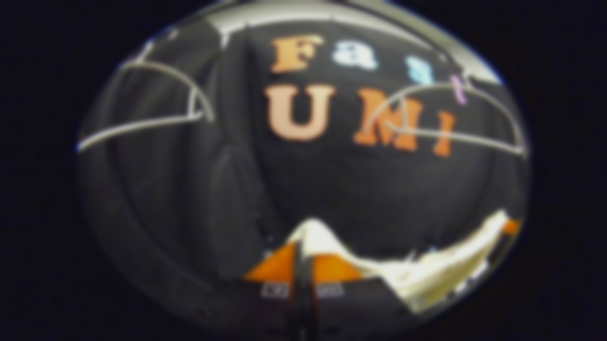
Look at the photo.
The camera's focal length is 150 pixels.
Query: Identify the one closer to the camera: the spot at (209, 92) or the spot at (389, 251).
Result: spot at (209, 92)
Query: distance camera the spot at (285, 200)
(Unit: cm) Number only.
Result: 86.1
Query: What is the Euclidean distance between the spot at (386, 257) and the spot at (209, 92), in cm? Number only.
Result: 164.8
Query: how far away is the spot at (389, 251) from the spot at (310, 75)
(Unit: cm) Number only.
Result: 131.1
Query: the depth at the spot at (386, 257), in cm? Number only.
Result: 84.5
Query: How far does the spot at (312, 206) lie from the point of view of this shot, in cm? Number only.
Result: 82.2
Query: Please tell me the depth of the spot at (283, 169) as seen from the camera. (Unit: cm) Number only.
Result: 78.5
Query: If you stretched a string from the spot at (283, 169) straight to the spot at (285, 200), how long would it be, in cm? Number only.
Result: 21.7
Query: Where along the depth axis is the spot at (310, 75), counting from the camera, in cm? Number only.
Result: 55.6
